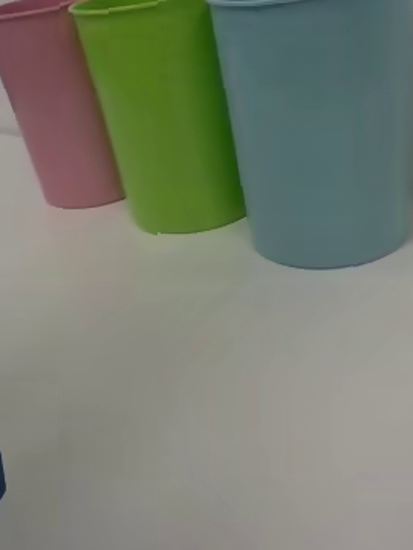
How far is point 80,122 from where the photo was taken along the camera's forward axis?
2.192 ft

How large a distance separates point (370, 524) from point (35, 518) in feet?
0.619

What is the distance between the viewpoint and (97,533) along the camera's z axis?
0.329m

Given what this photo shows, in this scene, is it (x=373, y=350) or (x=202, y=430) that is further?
(x=373, y=350)

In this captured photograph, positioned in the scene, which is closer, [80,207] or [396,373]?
[396,373]

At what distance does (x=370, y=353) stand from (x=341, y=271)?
0.368ft

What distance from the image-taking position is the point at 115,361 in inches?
18.14

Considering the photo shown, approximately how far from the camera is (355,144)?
18.17 inches

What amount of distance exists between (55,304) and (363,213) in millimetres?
282

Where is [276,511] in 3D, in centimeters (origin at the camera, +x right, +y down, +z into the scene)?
(3.8, 12.9, 32.3)

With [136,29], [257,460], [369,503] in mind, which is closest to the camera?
[369,503]

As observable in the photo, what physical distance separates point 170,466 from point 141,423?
1.77 inches

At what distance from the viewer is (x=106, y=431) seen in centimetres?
39.7

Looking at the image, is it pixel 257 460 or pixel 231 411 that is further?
pixel 231 411

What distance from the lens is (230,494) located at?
337 mm

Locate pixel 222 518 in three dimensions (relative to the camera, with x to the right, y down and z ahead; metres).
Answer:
(0.009, 0.133, 0.324)

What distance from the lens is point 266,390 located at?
0.405 metres

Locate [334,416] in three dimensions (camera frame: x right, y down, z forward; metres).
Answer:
(0.080, 0.089, 0.374)

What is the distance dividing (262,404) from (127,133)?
12.35 inches

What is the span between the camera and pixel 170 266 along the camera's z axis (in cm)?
57.2

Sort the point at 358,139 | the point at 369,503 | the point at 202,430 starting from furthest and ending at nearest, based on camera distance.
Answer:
the point at 358,139 → the point at 202,430 → the point at 369,503

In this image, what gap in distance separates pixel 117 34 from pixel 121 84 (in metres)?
0.045

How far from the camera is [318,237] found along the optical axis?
0.506 meters
